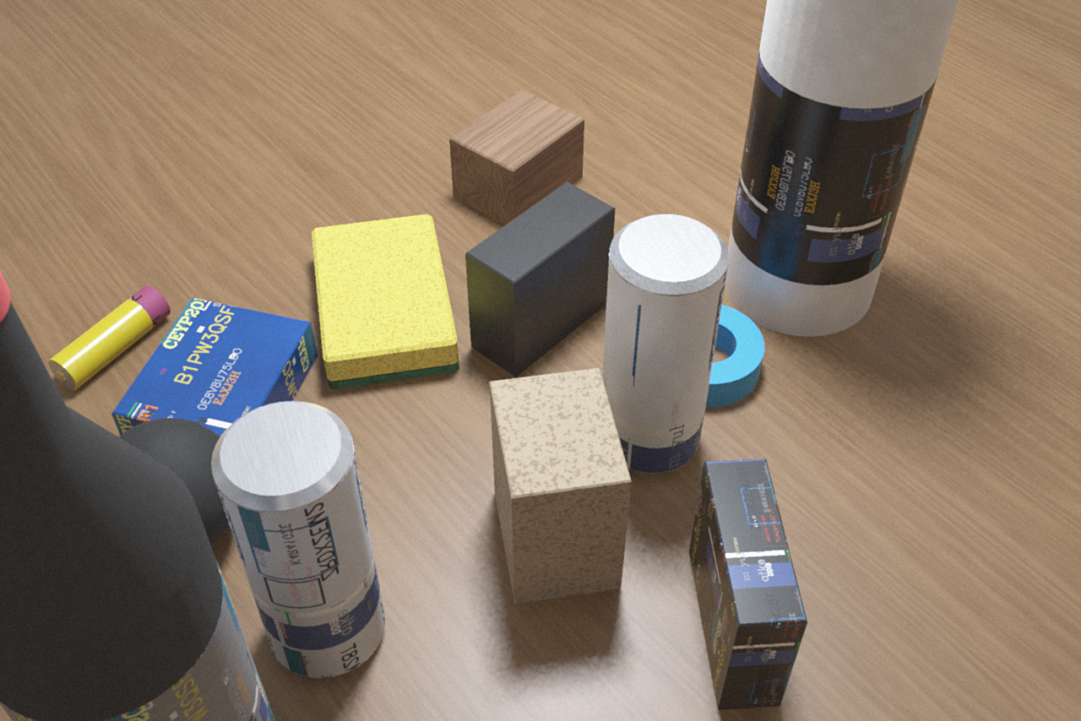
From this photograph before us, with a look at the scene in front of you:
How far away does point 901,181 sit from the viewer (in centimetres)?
59.9

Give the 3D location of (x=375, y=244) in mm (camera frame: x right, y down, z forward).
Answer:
(-97, -68, 678)

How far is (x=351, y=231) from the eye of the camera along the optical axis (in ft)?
2.25

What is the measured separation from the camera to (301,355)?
62.7cm

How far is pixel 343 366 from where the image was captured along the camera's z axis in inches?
24.42

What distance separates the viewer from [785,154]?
0.58m

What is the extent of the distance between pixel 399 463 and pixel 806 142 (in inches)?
10.29

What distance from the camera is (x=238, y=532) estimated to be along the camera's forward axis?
0.44 metres

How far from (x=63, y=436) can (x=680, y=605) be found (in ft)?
1.05

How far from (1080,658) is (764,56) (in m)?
0.32

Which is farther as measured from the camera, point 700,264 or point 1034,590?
point 1034,590

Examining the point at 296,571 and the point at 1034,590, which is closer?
the point at 296,571

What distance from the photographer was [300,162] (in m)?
0.77

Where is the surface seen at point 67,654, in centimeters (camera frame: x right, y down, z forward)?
(-12.9, 8.0, 31.6)

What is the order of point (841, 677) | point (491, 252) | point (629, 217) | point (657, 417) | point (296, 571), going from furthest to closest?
point (629, 217) → point (491, 252) → point (657, 417) → point (841, 677) → point (296, 571)

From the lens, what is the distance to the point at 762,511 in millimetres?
490

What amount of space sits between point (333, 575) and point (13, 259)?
1.228ft

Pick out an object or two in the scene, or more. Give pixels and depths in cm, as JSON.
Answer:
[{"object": "box", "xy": [220, 367], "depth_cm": 60.5}]
